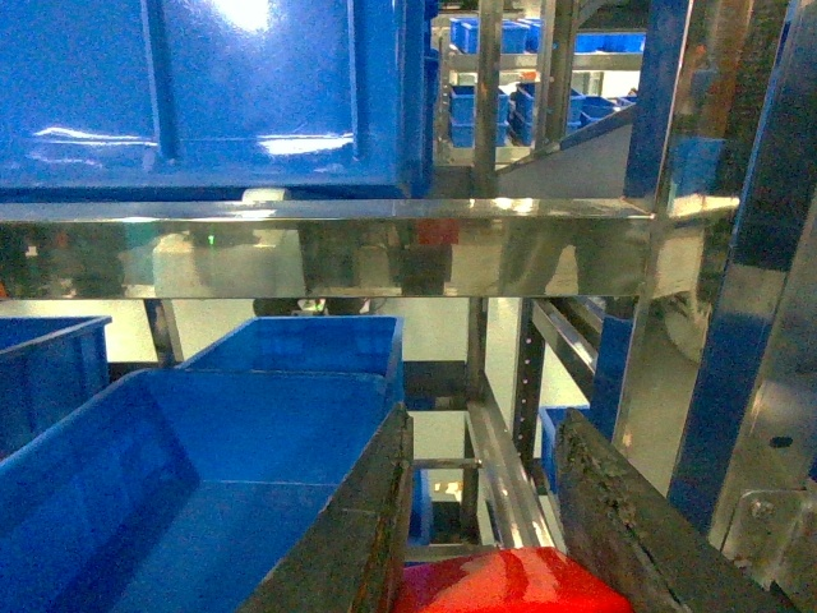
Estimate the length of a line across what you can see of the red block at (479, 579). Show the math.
Real size ~ 2.9 cm
Endpoints: (402, 579), (600, 579)
Size in pixels = 600 - 402 = 198 px
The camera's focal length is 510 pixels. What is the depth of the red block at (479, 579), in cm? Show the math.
Distance from the camera = focal length * real size / size in pixels = 510 * 2.9 / 198 = 7.5 cm
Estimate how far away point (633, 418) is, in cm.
26.7
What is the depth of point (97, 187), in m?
0.277
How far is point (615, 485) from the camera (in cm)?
7.6
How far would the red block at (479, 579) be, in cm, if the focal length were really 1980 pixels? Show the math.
Distance from the camera = focal length * real size / size in pixels = 1980 * 2.9 / 198 = 29.0 cm
